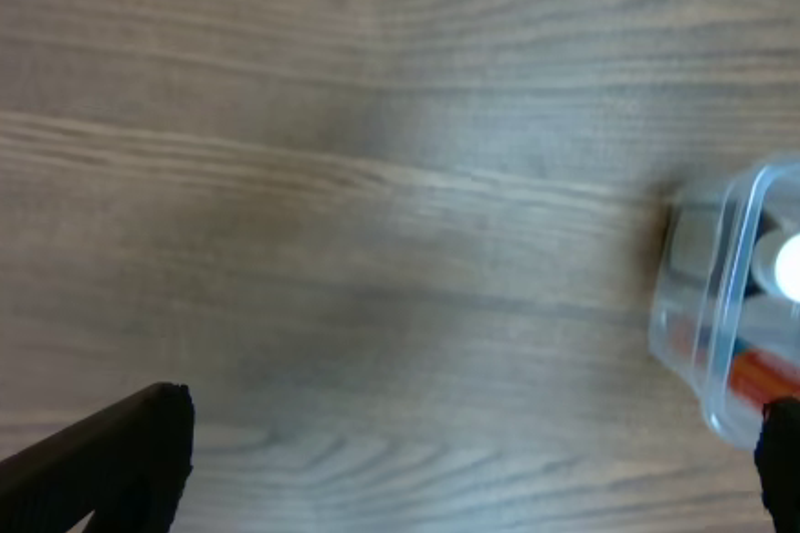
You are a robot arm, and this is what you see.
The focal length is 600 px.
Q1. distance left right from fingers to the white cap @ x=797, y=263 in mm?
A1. Right 134 mm.

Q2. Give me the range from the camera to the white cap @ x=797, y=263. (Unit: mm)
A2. 244 mm.

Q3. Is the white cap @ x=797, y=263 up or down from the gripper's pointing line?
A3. Down.

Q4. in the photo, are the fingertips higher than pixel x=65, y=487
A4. Yes.

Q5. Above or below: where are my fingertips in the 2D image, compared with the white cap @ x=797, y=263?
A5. Below.

